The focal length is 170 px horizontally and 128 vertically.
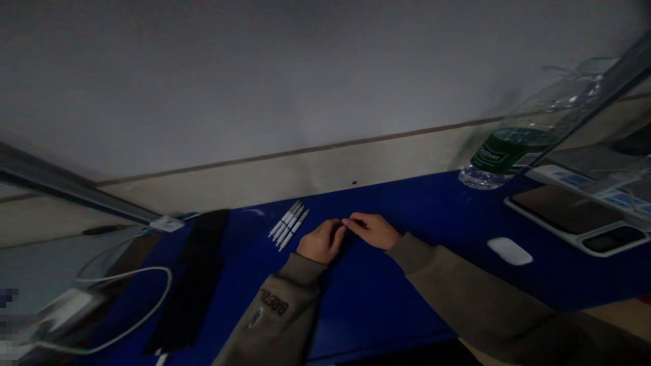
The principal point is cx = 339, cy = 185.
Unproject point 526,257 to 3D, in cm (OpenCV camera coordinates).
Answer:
(33.0, 16.9, 29.2)

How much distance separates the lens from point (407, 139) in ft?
1.31

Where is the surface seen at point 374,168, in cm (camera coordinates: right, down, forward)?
(9.6, -6.3, 45.8)

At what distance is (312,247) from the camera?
297 mm

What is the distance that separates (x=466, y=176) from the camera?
0.45 meters

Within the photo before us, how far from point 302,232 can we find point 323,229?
105 millimetres

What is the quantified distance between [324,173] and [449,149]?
35.5 centimetres

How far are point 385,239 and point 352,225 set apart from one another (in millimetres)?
68

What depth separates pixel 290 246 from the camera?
37.2 cm

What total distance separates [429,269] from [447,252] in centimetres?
4.7

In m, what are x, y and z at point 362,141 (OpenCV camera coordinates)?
(0.052, -0.131, 0.374)

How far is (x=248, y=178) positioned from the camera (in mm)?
416

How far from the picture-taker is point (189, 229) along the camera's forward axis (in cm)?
45.1

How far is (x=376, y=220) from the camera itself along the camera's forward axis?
327mm

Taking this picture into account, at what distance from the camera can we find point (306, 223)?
413 millimetres

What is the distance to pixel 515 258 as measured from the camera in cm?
29.1
